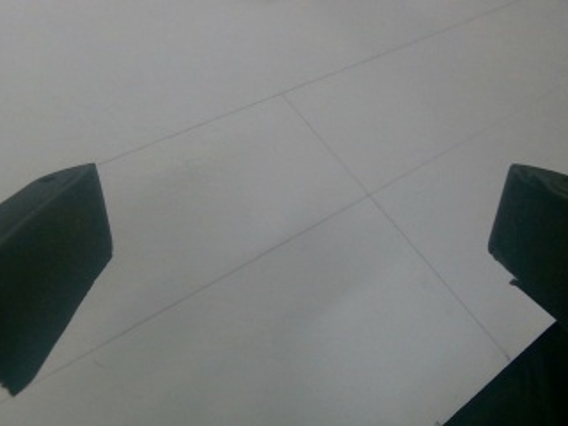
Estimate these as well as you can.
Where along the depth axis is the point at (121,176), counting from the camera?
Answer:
Estimated at 21.3 centimetres.
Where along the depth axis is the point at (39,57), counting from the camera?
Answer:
Estimated at 25.0 centimetres.
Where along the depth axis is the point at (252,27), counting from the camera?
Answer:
Estimated at 29.1 centimetres.
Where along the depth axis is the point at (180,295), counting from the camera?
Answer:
Estimated at 18.4 centimetres.
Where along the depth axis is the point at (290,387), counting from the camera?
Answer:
Estimated at 17.0 centimetres.
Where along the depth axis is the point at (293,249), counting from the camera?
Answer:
Estimated at 20.4 centimetres.
